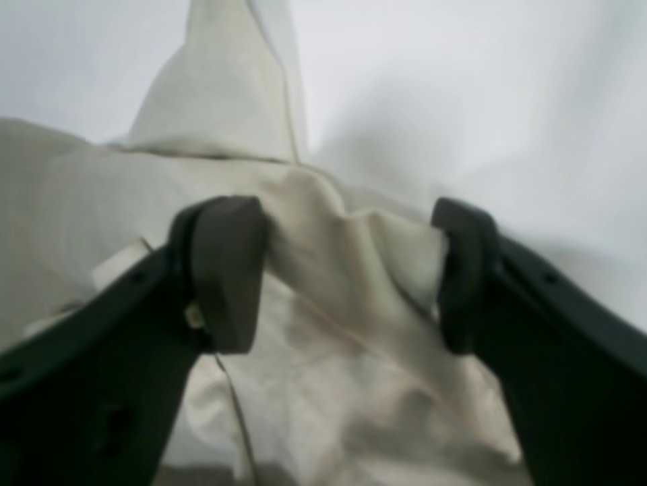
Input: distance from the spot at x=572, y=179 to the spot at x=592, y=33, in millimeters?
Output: Roughly 42 mm in a straight line.
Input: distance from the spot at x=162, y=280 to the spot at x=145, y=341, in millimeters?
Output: Roughly 13 mm in a straight line.
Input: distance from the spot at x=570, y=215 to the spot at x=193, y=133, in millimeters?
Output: Roughly 140 mm in a straight line.
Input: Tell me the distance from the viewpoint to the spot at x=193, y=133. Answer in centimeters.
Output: About 15.4 cm.
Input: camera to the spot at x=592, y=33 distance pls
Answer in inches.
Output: I'd estimate 3.9 in.
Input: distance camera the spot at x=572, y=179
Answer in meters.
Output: 0.103 m, roughly.
